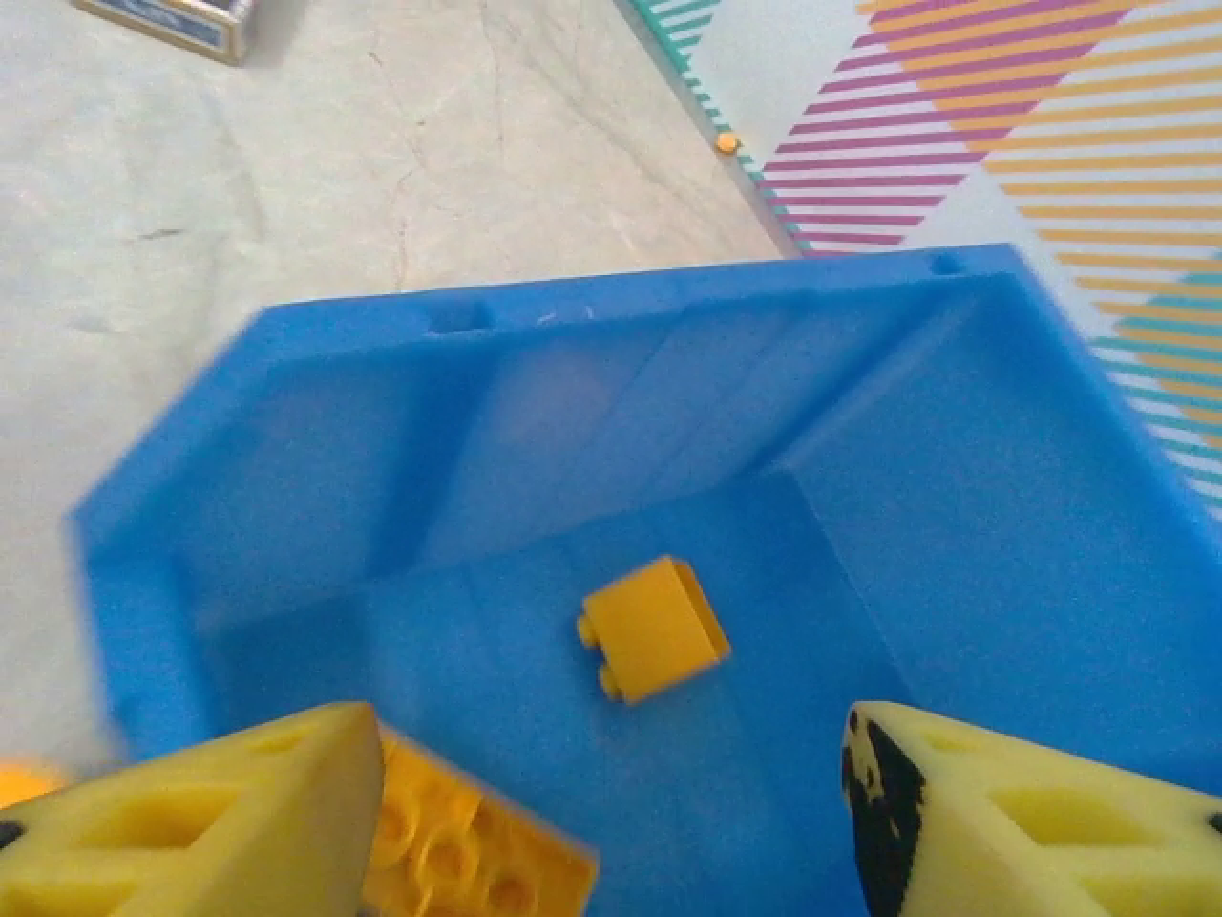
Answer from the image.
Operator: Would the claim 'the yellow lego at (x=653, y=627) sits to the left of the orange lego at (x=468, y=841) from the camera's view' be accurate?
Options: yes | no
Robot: no
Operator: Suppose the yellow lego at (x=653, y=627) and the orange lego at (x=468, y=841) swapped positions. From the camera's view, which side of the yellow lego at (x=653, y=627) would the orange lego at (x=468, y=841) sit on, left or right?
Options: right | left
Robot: right
